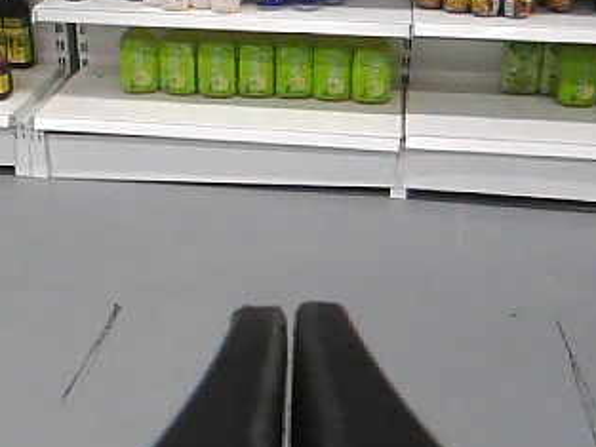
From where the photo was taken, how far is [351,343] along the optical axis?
0.109 meters

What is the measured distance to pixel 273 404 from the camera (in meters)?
0.093

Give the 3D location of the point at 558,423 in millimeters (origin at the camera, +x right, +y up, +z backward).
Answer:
(420, -321, -1575)

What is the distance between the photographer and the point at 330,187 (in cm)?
226.8

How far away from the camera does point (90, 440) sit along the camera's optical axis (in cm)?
150.0

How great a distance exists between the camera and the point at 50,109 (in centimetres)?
229.4

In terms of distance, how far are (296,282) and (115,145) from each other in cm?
62.6

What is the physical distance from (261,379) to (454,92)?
231.7 cm

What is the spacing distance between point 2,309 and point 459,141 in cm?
104.1

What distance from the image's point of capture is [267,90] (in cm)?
233.2

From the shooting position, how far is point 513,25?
1998 millimetres

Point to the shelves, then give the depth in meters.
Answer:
(221, 16), 2.137 meters

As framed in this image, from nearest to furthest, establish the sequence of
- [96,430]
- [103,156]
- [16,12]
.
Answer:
[96,430] → [103,156] → [16,12]

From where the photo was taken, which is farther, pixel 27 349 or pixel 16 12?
pixel 16 12

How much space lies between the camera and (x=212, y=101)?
7.670 ft

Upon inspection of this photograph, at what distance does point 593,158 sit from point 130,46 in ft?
3.718

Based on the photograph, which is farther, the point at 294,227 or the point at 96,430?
the point at 294,227

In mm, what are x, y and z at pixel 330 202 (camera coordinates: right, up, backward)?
(74, 49, -2207)
